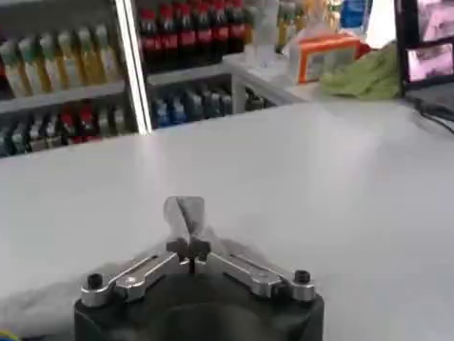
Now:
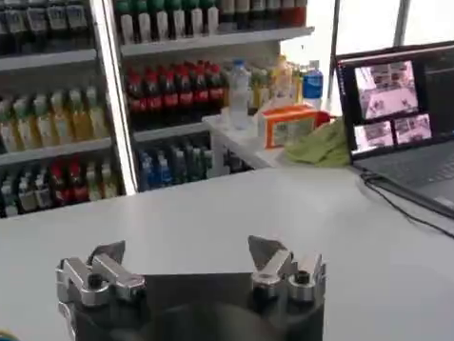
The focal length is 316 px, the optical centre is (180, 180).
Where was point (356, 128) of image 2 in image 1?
[410, 52]
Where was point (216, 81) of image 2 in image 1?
[238, 16]
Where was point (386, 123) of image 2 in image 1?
[448, 45]
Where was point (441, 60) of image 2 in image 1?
out of view
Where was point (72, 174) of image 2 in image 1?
[84, 122]
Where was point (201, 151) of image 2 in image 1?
[220, 97]
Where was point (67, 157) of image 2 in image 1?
[77, 104]
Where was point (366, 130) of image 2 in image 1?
[422, 56]
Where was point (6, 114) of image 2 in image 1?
[11, 56]
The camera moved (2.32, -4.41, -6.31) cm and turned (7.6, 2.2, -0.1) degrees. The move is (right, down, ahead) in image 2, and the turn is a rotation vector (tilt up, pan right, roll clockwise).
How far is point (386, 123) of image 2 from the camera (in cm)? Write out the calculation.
Same point in image 1: (448, 45)
Lens distortion: small
Without the rotation = (448, 45) rotated by (-7.6, -2.2, 0.1) degrees = (417, 96)
Parallax in x = 417 - 386 = 31 px
Pixels from centre = 417 - 180 = 237 px
Depth = (focal length × move right - pixels from centre × move ahead) / parallax = (316 × 2.32 - 237 × (-6.31)) / 31 = (733.12 - (-1495.47)) / 31 = 2228.59 / 31 = 71.9 cm
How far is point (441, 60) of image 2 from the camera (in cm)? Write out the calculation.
Same point in image 1: out of view, so can't triangulate
Depth ≈ 74.5 cm
